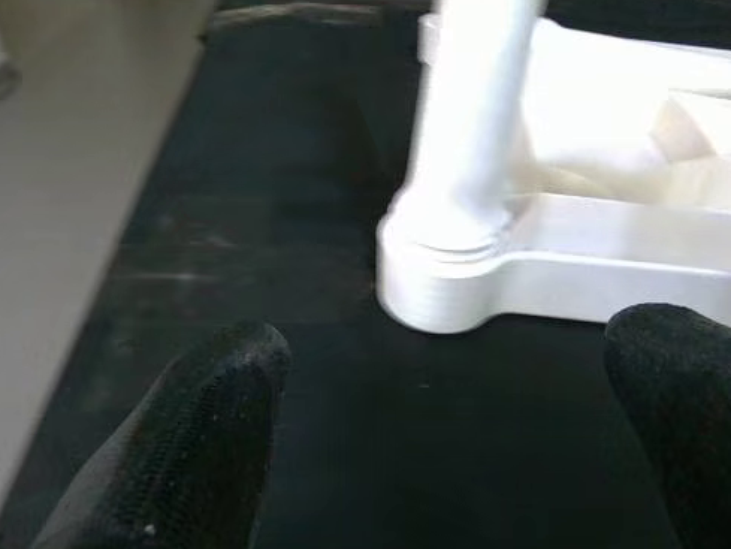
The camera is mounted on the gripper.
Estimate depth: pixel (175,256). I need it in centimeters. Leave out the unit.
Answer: 31.8
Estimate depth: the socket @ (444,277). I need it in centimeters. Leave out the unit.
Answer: 25.5
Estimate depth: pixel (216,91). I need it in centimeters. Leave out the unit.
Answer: 47.8
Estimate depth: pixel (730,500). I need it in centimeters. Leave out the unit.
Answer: 6.9
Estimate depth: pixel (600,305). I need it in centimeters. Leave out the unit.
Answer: 27.2
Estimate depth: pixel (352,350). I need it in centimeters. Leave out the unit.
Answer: 26.8
